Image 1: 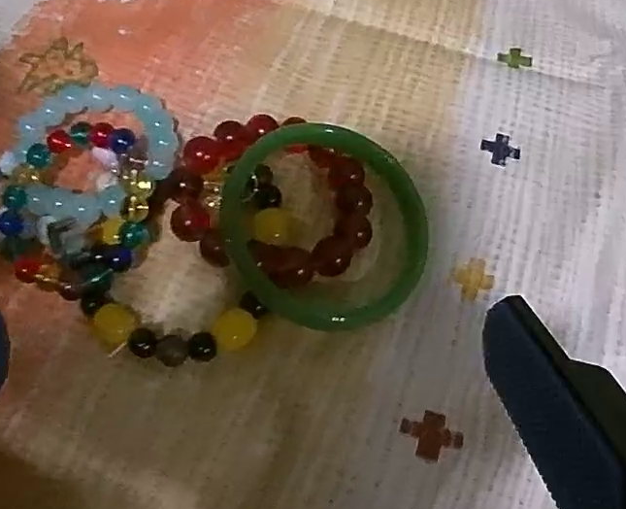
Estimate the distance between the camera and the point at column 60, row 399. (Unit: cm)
That's 17.4 cm.

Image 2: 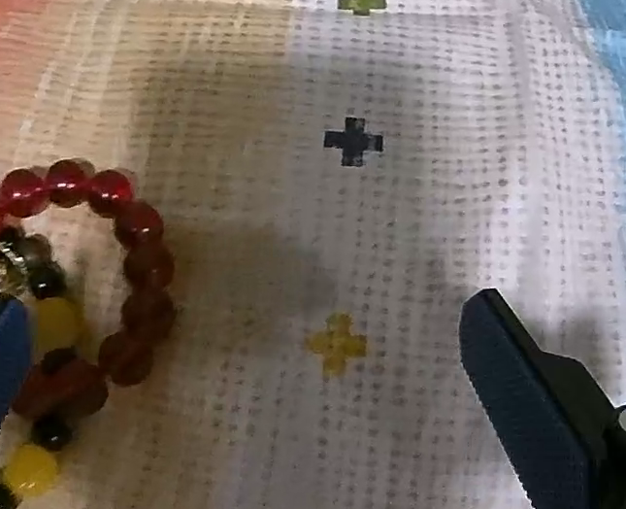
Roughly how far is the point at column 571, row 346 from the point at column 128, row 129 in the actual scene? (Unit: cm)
Looks like 13.8 cm.

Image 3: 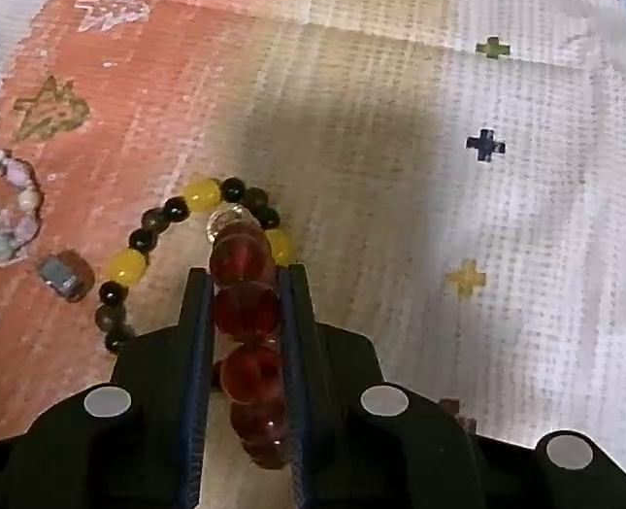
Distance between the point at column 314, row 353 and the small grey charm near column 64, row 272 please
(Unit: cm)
approx 14.9 cm

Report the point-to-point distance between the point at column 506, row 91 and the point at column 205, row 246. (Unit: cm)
I get 14.5 cm.

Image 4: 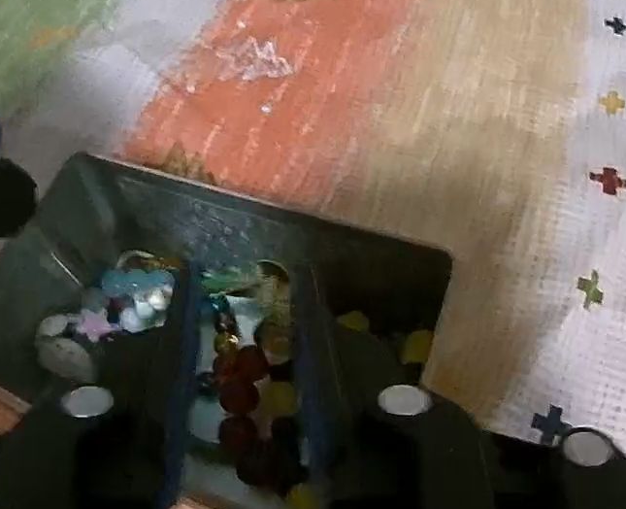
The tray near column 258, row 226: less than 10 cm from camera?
Nope.

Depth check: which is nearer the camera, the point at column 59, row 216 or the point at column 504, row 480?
Going with the point at column 504, row 480.

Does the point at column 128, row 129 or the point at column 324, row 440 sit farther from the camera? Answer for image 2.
The point at column 128, row 129 is deeper.

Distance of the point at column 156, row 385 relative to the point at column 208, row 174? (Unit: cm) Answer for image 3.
Close to 15.7 cm.

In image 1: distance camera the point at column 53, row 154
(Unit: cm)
The point at column 53, row 154 sits about 21.0 cm away.

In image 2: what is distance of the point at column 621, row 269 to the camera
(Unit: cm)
Maybe 15.2 cm.

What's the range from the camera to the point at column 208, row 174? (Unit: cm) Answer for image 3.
That's 23.4 cm.

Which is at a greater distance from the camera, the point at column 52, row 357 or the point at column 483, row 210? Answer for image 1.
It's the point at column 483, row 210.

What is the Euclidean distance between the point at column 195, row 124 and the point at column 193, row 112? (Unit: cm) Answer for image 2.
I get 0.4 cm.

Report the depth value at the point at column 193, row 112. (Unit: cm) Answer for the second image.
16.9 cm or so.

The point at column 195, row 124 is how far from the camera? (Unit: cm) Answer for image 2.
16.8 cm from the camera.

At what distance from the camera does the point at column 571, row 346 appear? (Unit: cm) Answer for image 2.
Approximately 14.5 cm.

